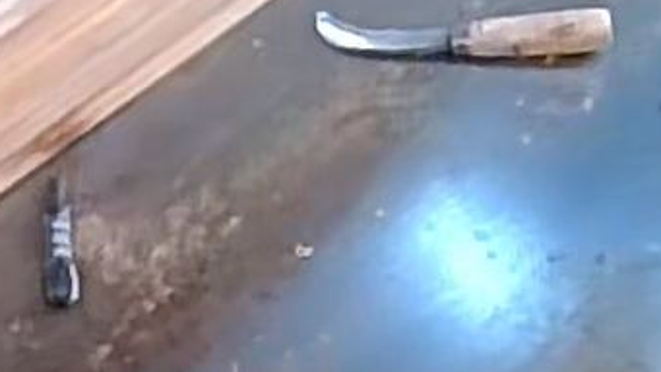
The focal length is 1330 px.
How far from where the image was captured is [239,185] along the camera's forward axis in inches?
30.99

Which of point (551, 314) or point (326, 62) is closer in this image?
point (551, 314)

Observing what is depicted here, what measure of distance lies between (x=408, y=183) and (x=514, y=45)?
110 mm

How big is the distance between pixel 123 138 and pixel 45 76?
0.241 ft

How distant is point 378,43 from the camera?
2.756ft

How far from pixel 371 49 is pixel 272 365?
223 mm

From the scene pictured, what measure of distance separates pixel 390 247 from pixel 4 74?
0.776 feet

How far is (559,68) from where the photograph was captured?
32.38 inches

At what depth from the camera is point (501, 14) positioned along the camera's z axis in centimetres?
82.8

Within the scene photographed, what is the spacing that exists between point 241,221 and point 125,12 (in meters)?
0.140

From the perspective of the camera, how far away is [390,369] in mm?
719

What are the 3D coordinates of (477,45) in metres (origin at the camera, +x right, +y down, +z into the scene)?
(0.090, -0.086, 0.817)

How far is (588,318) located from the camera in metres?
0.732

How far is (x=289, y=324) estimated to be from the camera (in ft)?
2.416

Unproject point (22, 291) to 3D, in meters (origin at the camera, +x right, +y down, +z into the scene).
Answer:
(-0.176, 0.060, 0.758)

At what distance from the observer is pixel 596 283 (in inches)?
29.27

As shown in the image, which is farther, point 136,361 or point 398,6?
point 398,6

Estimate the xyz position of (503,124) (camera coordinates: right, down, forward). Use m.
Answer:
(0.103, -0.037, 0.799)

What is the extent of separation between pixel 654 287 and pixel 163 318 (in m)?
0.272

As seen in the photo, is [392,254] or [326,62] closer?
[392,254]

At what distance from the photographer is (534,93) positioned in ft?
2.660
